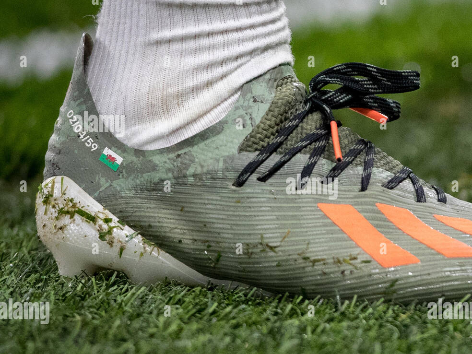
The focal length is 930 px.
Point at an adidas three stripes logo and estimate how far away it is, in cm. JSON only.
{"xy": [419, 233], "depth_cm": 47.0}
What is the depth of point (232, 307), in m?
0.462
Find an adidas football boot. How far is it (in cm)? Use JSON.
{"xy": [289, 204], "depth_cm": 47.1}
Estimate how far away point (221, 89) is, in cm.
48.3
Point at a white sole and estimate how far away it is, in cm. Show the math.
Pixel: (101, 239)
Edge pixels: (37, 206), (245, 286)
Size in pixels = √((245 − 37)² + (286 − 206)²) = 223 px
Physical size ≈ 11.6 cm
Distance from the camera = focal length × physical size / size in pixels = 930 × 11.6 / 223 = 48.4 cm
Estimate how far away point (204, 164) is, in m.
0.477
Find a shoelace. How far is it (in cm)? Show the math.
Pixel: (342, 98)
Edge pixels: (233, 184), (418, 85)
Size in pixels = √((418 − 233)² + (184 − 85)²) = 210 px
Physical size ≈ 11.4 cm
Distance from the camera = focal length × physical size / size in pixels = 930 × 11.4 / 210 = 50.5 cm
